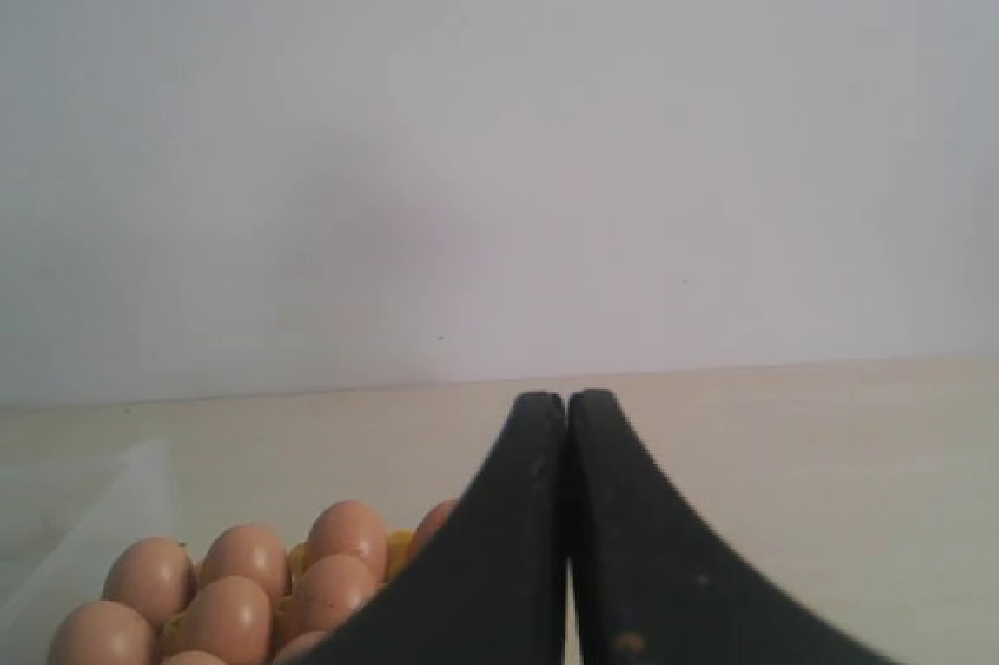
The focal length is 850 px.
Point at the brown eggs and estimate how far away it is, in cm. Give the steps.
Position in the image: (245, 598)
Opposite edges: (187, 609), (272, 630)
Size in the image = sqrt((272 - 187)^2 + (630 - 609)^2) = 88 px
True size: about 3.7 cm
Depth = focal length * true size / size in the image = 850 * 3.7 / 88 = 35.7 cm
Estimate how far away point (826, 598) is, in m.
0.456
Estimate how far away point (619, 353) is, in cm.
73.2
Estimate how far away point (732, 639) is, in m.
0.063
